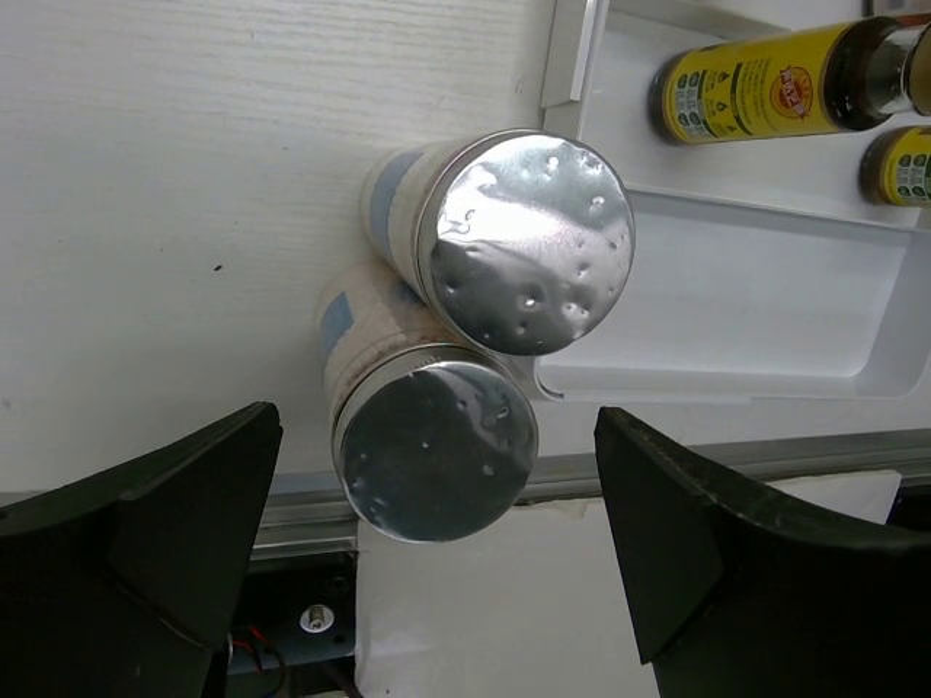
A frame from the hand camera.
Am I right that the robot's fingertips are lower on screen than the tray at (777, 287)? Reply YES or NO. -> YES.
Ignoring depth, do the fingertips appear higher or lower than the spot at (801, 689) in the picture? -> Higher.
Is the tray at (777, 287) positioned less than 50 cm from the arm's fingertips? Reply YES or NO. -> YES.
